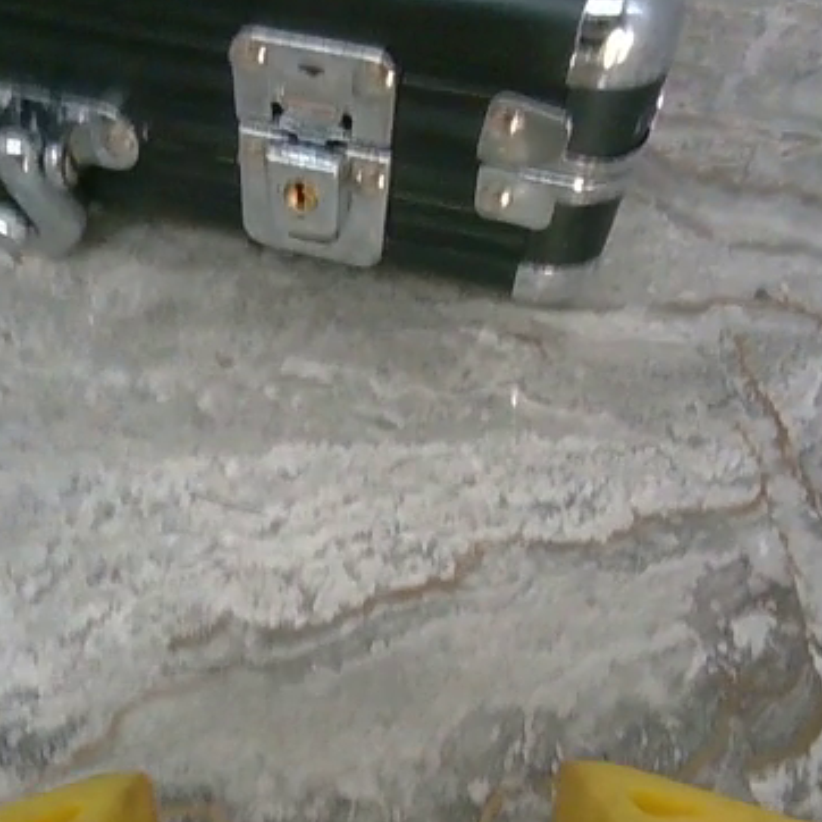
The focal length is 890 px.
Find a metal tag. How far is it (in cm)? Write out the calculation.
Position in the image: (314, 101)
Edge pixels: (239, 141), (389, 152)
Span in the image = sqrt((389 - 239)^2 + (152 - 141)^2) = 150 px
Real span: about 2.6 cm
Depth = focal length * real span / span in the image = 890 * 2.6 / 150 = 15.4 cm
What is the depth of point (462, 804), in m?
0.128
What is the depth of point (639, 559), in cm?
15.1
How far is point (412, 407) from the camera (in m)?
0.168
